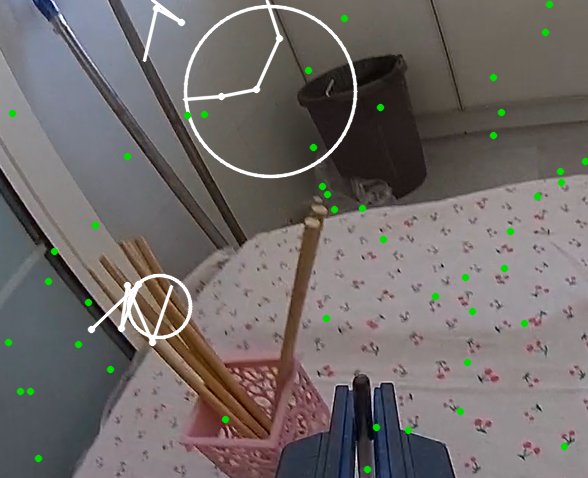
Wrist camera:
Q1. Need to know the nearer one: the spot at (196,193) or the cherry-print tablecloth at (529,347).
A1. cherry-print tablecloth at (529,347)

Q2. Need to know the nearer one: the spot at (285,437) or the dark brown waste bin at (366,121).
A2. spot at (285,437)

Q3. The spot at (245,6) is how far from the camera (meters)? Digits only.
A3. 1.082

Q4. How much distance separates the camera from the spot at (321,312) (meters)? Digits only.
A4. 0.490

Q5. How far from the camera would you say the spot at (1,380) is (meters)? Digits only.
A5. 0.440

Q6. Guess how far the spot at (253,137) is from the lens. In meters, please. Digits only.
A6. 1.077

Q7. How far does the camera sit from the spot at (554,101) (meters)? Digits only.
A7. 1.045

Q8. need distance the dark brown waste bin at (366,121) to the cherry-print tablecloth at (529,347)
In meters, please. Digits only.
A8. 0.733

